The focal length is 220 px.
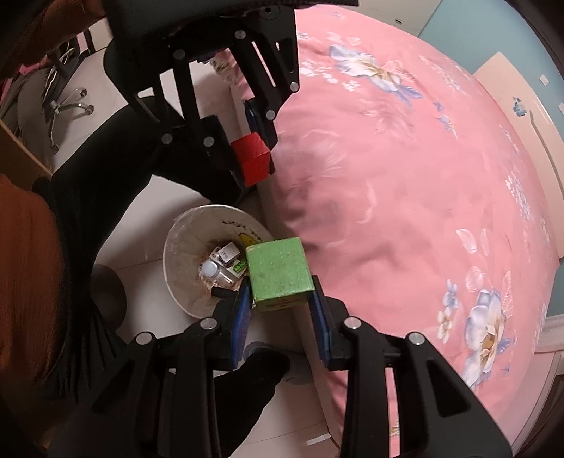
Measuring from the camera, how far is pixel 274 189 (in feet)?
0.878

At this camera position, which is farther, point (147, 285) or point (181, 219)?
point (147, 285)

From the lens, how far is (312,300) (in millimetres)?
99

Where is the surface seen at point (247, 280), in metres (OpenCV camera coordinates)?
(-0.017, 0.026, 0.111)

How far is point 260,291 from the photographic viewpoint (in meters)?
0.097

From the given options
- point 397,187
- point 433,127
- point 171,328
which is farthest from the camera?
point 171,328

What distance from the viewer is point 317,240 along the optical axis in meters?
0.220

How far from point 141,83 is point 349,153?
0.210 metres

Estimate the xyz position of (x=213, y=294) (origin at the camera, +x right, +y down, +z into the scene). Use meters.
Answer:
(-0.208, 0.197, 0.634)

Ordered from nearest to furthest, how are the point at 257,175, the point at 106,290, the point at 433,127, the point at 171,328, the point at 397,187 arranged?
the point at 257,175 → the point at 397,187 → the point at 433,127 → the point at 106,290 → the point at 171,328

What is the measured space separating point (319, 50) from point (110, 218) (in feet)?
1.862

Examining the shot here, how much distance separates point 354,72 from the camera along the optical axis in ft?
1.060

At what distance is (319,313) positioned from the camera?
0.284ft

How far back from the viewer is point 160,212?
72.1 centimetres

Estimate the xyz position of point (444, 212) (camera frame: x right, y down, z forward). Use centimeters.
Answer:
(25.6, -2.8, 26.3)

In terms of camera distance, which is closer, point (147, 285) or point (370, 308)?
point (370, 308)

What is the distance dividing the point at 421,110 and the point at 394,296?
0.399m

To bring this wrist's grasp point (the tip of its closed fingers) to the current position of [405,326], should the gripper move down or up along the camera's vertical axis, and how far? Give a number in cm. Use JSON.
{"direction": "down", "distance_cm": 6.2}

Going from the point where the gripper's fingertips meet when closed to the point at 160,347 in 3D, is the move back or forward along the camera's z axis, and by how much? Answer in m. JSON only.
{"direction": "back", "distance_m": 0.065}

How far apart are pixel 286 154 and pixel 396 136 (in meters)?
0.187

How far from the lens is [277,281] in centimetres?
9.9

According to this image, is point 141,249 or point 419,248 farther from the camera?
point 141,249

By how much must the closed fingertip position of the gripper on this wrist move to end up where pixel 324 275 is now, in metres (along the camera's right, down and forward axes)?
(0.044, 0.008, 0.084)

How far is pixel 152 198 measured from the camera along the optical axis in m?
0.730

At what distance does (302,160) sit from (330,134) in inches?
1.88

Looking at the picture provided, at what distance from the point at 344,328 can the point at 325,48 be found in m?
0.539

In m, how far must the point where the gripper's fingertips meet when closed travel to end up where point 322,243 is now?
0.099
